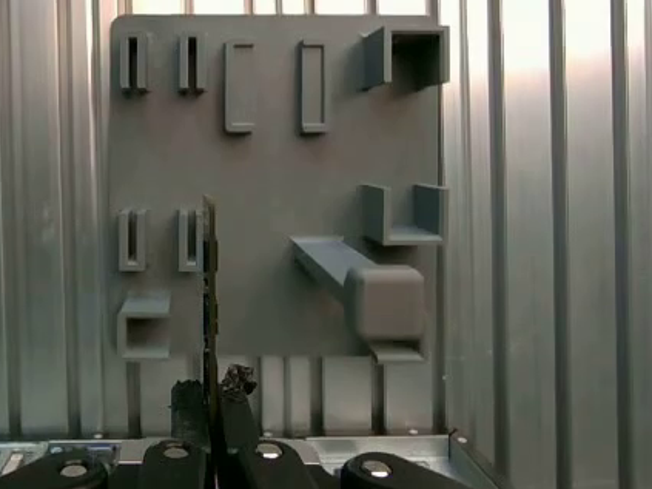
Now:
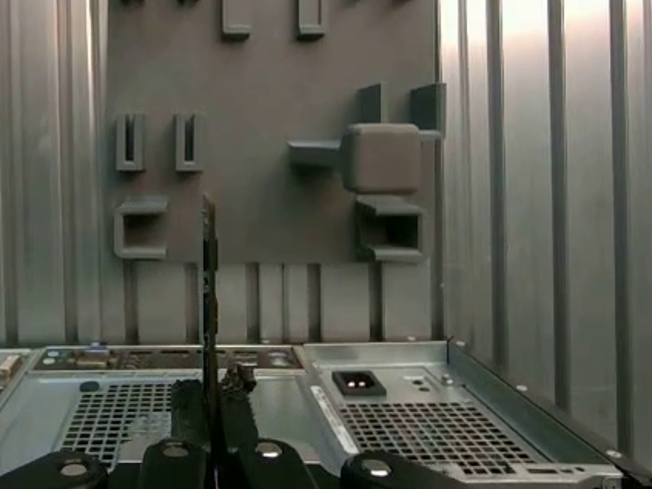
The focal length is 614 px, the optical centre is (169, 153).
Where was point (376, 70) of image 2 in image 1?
[379, 167]
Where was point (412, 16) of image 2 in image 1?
[415, 113]
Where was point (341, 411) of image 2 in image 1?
out of view
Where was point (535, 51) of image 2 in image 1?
[538, 144]
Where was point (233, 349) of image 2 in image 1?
hidden
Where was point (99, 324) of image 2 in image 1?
[102, 415]
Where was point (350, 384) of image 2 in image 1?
hidden
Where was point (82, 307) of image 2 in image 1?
[85, 398]
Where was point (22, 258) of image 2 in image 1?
[25, 349]
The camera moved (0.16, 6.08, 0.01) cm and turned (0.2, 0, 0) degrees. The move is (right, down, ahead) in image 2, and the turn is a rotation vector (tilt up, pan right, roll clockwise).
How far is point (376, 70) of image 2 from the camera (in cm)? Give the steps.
In image 1: (379, 167)
Lens distortion: small
With the camera's turn undone = (379, 167) rotated by (-0.2, 0, 0) degrees = (379, 169)
Disparity in y = 169 - 70 = 99 px
Pixels from centre = 169 - 153 = 16 px
Depth = (focal length * move down - pixels from centre * move ahead) / disparity = (614 * 6.08 - 16 * 0.01) / 99 = (3733.12 - 0.16) / 99 = 3732.96 / 99 = 37.7 cm
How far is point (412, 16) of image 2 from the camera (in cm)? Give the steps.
In image 1: (415, 113)
Lens distortion: small
With the camera's turn undone = (415, 113) rotated by (-0.2, 0, 0) degrees = (415, 115)
Disparity in y = 115 - 16 = 99 px
Pixels from centre = 115 - 153 = -38 px
Depth = (focal length * move down - pixels from centre * move ahead) / disparity = (614 * 6.08 - (-38) * 0.01) / 99 = (3733.12 - (-0.38)) / 99 = 3733.5 / 99 = 37.7 cm
